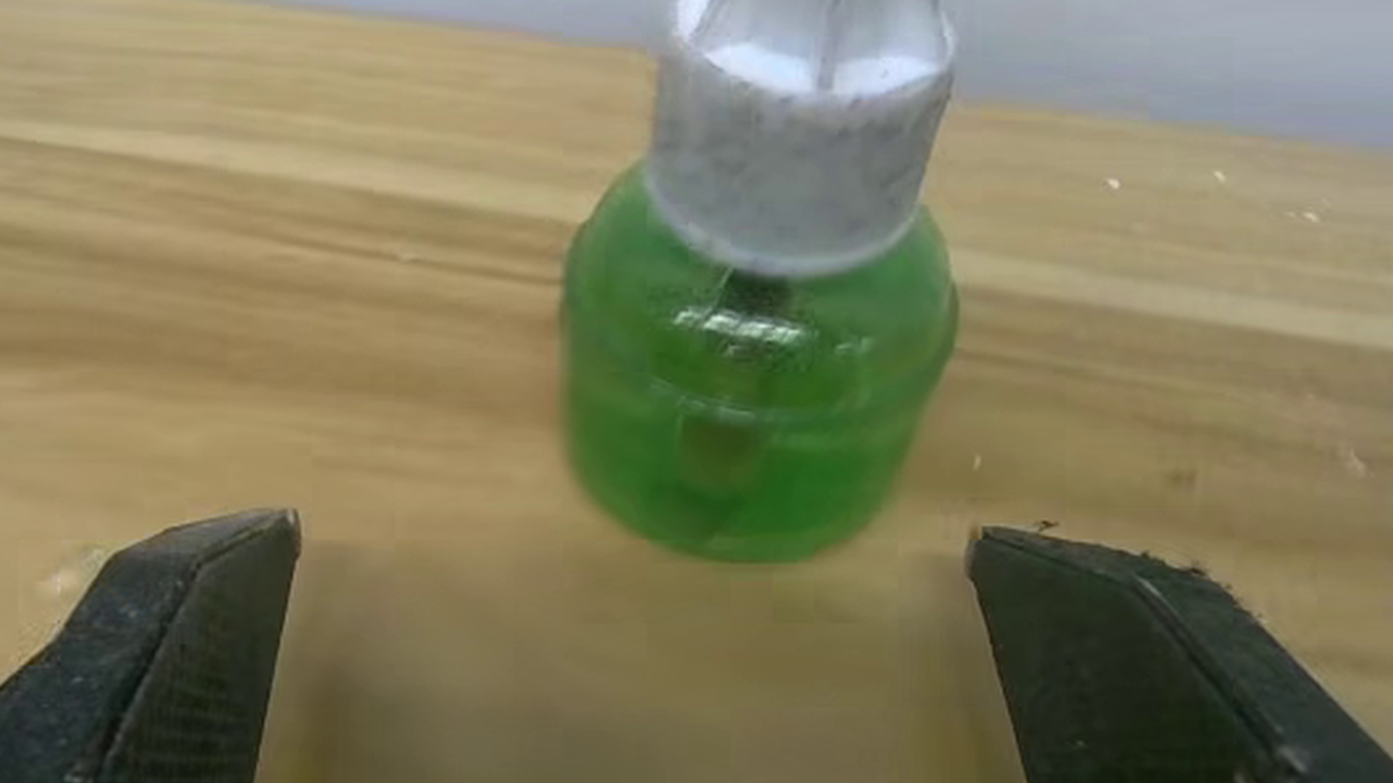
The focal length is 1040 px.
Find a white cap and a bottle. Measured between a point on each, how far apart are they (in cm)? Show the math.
White cap: at (805, 79), depth: about 7.8 cm
Bottle: at (758, 286), depth: about 9.3 cm
Gap across the image: about 1.3 cm
Depth gap = 9.3 - 7.8 = 1.5 cm
Distance = sqrt(gap across the image^2 + depth gap^2) = sqrt(1.3^2 + 1.5^2) = 2.0 cm
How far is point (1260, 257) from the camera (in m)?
0.155
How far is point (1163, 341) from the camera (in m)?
0.142
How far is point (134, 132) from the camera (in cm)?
17.0
